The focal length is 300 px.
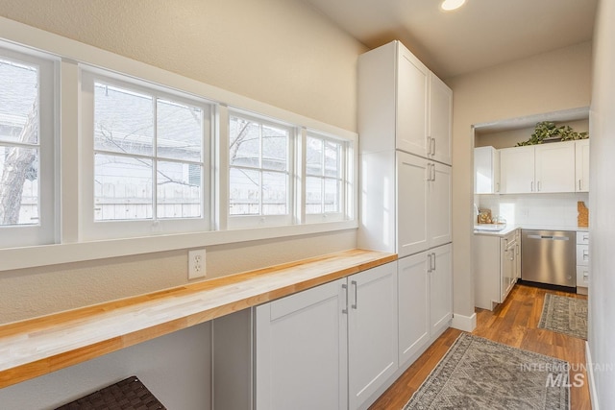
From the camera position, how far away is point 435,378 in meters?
2.14

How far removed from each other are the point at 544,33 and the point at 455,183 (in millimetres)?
1350

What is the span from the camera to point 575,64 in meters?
2.44

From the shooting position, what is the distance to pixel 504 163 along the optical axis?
4.77m

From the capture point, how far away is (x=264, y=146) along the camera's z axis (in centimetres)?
177

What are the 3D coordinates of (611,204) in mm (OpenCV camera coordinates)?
(1174, -4, 1157)

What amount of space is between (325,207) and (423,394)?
1.39 m

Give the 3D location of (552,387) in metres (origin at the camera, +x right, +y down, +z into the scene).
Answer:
(1.67, 1.25, 2.05)

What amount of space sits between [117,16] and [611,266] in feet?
6.89

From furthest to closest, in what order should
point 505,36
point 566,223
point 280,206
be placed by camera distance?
point 566,223, point 505,36, point 280,206

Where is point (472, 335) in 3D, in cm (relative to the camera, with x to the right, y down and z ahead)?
(155, 123, 282)

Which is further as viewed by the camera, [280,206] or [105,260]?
[280,206]

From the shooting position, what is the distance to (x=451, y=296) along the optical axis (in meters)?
2.95

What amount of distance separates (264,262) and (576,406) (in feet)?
7.05

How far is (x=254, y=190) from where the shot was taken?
5.63 feet

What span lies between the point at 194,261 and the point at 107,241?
369 millimetres

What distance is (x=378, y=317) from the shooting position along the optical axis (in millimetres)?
1894

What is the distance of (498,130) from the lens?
5.05m

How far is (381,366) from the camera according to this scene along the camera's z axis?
1937 millimetres

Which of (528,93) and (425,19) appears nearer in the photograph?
(425,19)

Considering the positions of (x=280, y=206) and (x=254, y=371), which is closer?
(x=254, y=371)

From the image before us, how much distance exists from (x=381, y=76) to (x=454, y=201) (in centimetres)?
152

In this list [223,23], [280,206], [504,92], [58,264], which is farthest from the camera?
[504,92]
